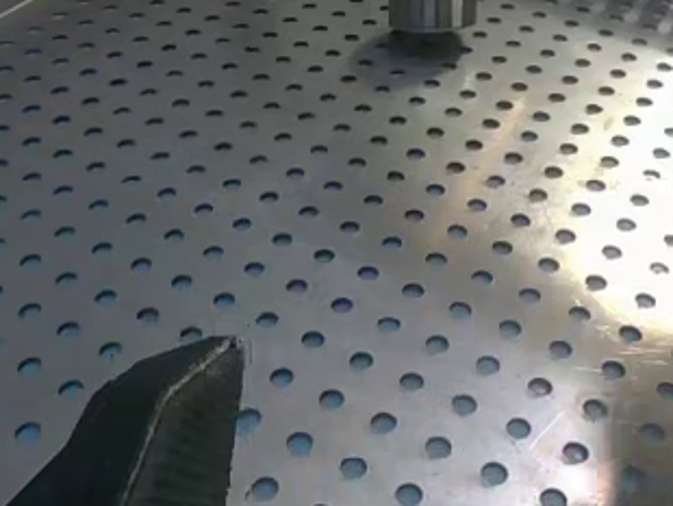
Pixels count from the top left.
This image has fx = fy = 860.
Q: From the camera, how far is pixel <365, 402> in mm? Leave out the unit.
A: 215
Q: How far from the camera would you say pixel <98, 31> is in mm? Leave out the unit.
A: 352
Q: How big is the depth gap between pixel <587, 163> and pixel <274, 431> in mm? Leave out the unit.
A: 77
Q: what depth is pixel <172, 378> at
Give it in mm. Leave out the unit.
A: 87
